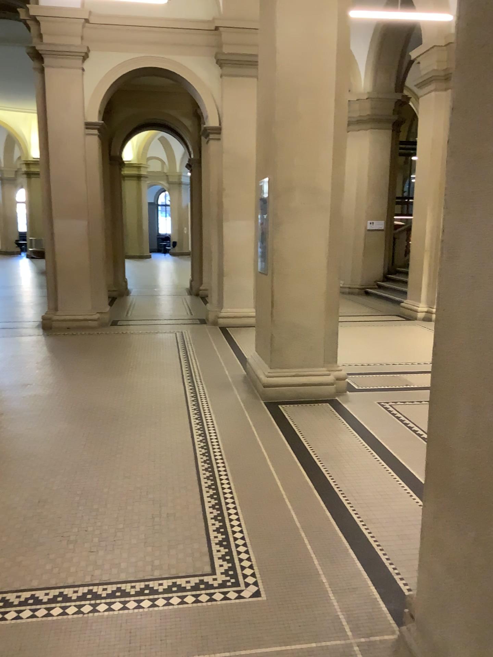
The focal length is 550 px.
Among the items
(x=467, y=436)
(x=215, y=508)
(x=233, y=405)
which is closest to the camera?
(x=467, y=436)

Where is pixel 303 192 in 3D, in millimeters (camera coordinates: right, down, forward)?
(521, -1165, 4934)

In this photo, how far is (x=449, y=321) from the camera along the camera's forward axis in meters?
1.63

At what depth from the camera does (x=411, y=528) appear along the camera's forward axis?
293cm

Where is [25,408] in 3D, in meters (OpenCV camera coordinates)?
(-1.92, 0.76, 4.75)

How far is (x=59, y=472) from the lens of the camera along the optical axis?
3574mm

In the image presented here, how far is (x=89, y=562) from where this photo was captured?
104 inches

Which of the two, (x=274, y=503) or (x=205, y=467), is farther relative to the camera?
(x=205, y=467)

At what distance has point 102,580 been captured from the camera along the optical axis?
2500mm

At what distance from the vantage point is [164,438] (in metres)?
4.14

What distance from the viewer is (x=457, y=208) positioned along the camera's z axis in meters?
1.55

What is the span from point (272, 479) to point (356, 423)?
1273 mm

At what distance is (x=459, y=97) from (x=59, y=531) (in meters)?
2.72

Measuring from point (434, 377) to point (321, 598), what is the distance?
128 cm

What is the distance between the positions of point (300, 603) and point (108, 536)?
1.07 metres

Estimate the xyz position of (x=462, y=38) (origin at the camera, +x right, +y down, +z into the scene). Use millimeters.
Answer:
(599, -782, 1507)

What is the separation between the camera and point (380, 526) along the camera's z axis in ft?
9.75

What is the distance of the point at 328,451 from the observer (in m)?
3.98

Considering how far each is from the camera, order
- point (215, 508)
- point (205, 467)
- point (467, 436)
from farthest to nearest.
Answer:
point (205, 467), point (215, 508), point (467, 436)

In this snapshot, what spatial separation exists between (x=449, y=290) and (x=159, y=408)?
3.57m

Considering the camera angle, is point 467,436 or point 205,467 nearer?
point 467,436

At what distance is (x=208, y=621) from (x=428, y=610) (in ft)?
3.15
